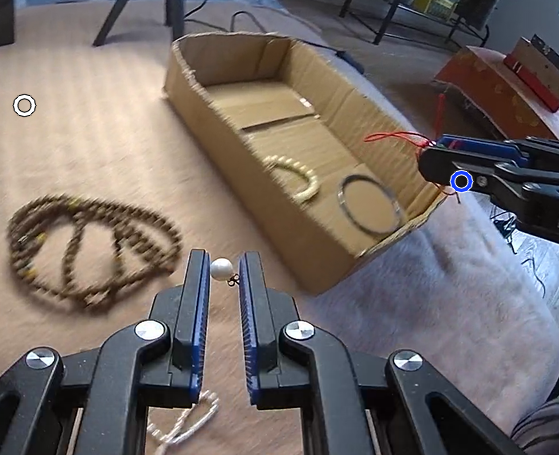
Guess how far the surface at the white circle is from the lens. ~258 millimetres
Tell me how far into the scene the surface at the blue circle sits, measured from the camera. ~160 millimetres
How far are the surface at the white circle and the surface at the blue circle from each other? ~359 millimetres
